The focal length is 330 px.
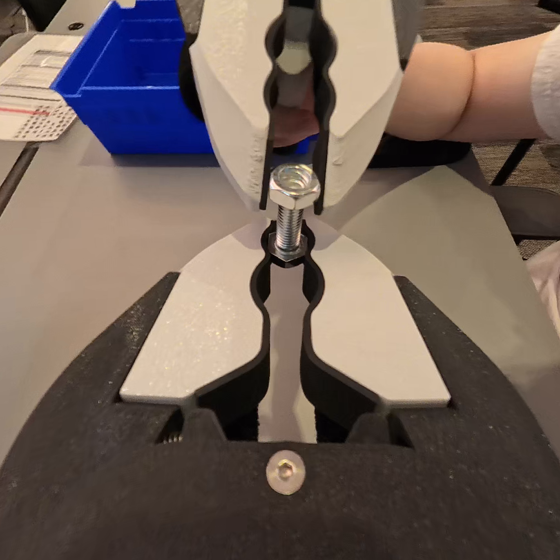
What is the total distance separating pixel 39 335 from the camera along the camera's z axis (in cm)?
32.5

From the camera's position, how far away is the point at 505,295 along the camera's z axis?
31.7cm

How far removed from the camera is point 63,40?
0.565 metres

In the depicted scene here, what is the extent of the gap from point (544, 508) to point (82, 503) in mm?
67

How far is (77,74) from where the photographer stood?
364mm

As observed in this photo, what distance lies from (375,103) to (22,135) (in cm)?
55.1

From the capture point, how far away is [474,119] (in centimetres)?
33.1

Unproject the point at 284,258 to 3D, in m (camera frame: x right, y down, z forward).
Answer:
(0.002, -0.009, 0.112)

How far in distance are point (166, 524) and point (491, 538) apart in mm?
43

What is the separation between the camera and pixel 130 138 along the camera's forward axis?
1.294ft

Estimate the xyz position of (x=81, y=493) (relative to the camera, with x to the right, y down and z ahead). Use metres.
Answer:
(-0.028, 0.029, 0.052)

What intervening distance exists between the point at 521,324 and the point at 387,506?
0.329 m

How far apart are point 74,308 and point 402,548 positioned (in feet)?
1.181

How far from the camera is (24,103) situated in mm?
485

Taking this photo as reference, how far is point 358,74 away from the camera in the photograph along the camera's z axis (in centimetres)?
9.5

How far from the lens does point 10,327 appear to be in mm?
330

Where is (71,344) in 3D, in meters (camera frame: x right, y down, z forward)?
(-0.190, 0.054, 0.319)

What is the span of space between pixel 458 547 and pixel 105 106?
1.424 ft
